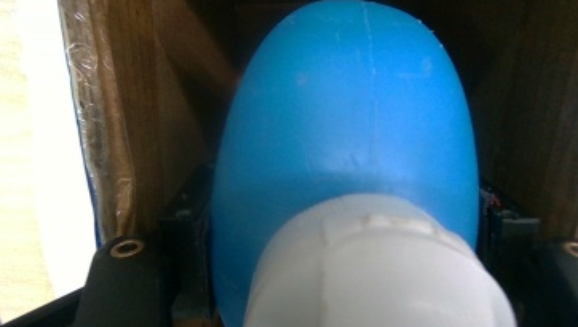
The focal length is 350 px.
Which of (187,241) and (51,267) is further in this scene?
(51,267)

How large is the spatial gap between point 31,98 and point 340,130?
0.241 m

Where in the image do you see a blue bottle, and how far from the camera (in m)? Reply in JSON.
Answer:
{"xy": [348, 110], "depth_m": 0.072}

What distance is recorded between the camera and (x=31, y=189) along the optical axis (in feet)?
0.837

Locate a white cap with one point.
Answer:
[372,278]

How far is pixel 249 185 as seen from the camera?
7.6 centimetres

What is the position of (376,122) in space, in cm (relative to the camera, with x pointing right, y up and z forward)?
(1.8, 0.9, 7.2)

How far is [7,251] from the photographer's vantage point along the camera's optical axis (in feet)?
0.884

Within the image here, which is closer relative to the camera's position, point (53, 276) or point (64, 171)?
point (64, 171)

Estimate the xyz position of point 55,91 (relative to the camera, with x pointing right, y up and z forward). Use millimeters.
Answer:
(-152, 47, 226)

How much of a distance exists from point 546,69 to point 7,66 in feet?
0.972

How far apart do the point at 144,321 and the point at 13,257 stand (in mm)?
290

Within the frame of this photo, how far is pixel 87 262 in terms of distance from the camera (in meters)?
0.258

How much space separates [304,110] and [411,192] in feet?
0.093

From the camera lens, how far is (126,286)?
6.2 cm

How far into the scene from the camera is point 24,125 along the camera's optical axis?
243 mm

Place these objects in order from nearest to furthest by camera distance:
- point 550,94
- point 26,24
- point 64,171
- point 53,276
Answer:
point 550,94 < point 26,24 < point 64,171 < point 53,276

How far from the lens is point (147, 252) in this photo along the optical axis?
6.9 centimetres

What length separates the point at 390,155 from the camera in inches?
2.84
